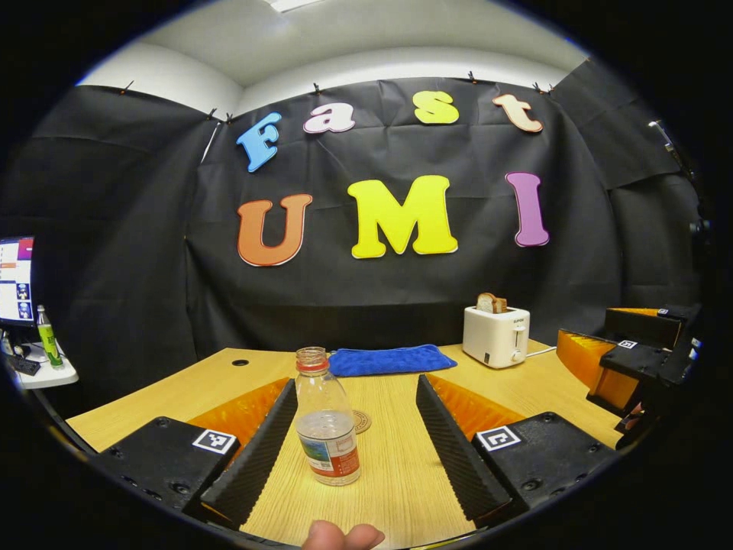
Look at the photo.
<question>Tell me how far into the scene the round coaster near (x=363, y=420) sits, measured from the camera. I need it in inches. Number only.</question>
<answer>13.4</answer>
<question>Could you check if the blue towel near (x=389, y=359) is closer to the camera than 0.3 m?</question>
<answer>No.</answer>
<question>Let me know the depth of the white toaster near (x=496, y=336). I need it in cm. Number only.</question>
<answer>48.1</answer>
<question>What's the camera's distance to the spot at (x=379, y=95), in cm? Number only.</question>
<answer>79.1</answer>
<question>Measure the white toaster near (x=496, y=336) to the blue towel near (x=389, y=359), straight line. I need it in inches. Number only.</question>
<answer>10.9</answer>
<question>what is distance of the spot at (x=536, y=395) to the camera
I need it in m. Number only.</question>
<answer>0.332</answer>
